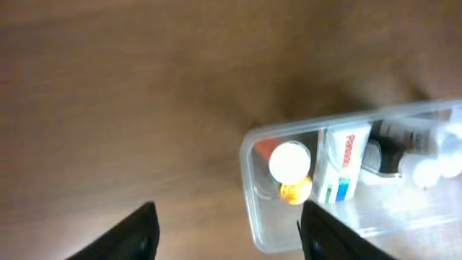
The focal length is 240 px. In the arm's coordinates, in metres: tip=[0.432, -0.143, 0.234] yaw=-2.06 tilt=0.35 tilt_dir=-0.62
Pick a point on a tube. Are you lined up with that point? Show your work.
Tube: at (343, 167)
Going straight down, the gripper lands at: (223, 134)
Gap right in the picture: about 0.147 m
Gap up in the picture: about -0.033 m
Picture right, in the arm's axes = (cos(yaw), sin(yaw)) = (cos(-2.06), sin(-2.06)) = (-0.470, -0.883)
Picture up, in the arm's axes = (-sin(yaw), cos(yaw)) = (0.883, -0.470)
Move = gap right * picture right + gap up * picture up = 0.147 * (-0.470, -0.883) + (-0.033) * (0.883, -0.470) = (-0.098, -0.114) m
Target = tip + move = (0.432, -0.143) + (-0.098, -0.114) = (0.334, -0.257) m
Length of the move = sqrt((-0.098)^2 + (-0.114)^2) = 0.150 m
Lined up (within 0.02 m)? 0.150 >= 0.02, so no
